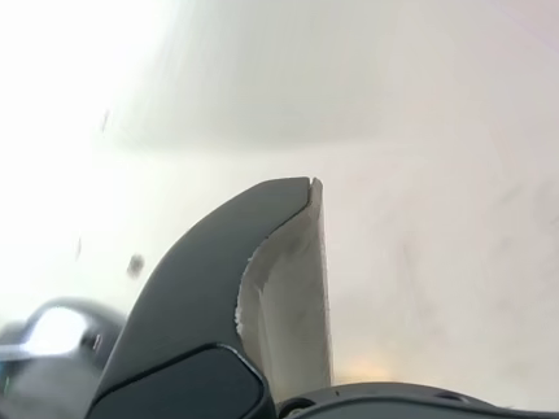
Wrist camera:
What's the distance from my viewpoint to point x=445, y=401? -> ~5.9 cm.
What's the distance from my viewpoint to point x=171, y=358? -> ~7.4 cm.
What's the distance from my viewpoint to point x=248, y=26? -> ~22.4 cm.
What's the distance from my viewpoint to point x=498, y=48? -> ~19.9 cm.
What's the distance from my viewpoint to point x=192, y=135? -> ~25.6 cm.
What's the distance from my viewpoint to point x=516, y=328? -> ~25.0 cm.
